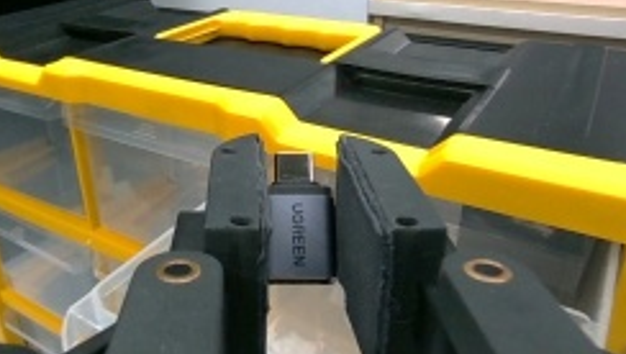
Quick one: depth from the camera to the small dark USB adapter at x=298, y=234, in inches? 3.8
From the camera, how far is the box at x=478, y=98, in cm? 21.7
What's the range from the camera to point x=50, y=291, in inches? 14.5
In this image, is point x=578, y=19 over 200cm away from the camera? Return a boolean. False
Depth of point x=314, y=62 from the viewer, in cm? 25.7
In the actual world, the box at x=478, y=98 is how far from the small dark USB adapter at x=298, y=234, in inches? 5.6
